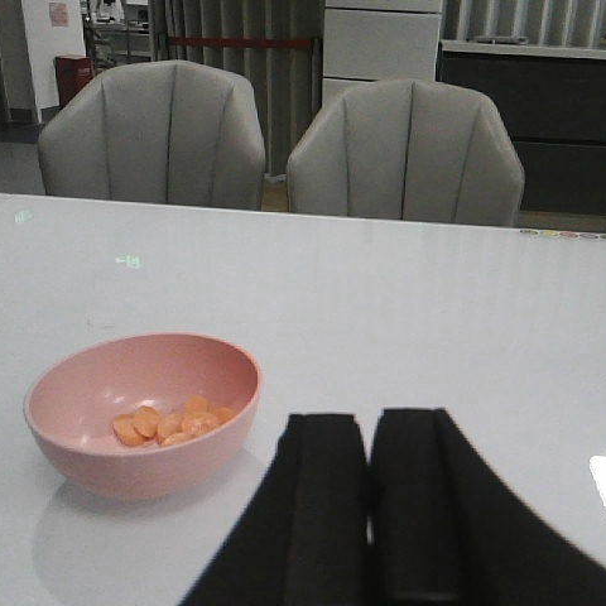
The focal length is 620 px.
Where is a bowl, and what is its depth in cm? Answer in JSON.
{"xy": [162, 369], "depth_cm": 43.6}
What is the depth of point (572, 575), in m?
0.070
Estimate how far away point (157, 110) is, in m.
1.371
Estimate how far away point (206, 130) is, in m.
1.344
